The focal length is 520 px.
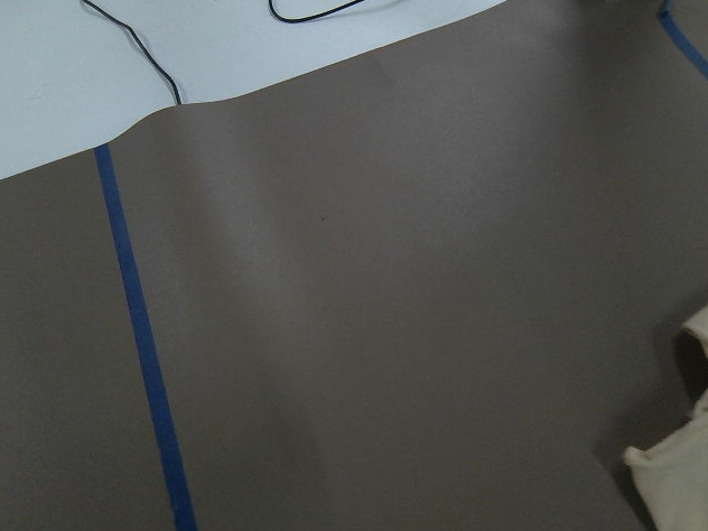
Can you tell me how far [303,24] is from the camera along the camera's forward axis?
548 millimetres

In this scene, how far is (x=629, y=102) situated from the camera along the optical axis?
13.44 inches

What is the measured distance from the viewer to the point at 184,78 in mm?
525

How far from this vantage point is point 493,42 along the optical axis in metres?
0.374

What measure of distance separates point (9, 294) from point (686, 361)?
38.4cm

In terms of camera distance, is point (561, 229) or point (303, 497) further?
point (561, 229)

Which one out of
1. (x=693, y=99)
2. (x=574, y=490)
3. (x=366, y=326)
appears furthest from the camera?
(x=693, y=99)

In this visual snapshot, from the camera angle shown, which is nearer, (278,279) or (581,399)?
(581,399)

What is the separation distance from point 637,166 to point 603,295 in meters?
0.092

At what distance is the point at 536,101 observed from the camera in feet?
1.141

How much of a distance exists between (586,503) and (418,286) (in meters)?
0.135

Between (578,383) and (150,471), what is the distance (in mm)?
223

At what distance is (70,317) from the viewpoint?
304 millimetres

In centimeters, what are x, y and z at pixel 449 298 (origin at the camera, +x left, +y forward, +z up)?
(-5.4, 29.2, -1.9)

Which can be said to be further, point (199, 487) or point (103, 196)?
point (103, 196)

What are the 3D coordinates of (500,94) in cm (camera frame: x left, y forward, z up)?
(-9.9, 35.2, 11.5)

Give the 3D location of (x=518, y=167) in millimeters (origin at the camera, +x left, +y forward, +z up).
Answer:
(-103, 326, 61)

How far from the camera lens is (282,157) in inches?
13.51

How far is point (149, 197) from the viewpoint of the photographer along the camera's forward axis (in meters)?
0.337

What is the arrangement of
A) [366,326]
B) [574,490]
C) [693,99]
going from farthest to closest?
[693,99] > [366,326] > [574,490]

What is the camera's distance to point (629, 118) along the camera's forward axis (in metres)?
0.336

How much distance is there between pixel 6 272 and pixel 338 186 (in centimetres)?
21.2

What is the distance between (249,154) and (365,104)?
8.6cm
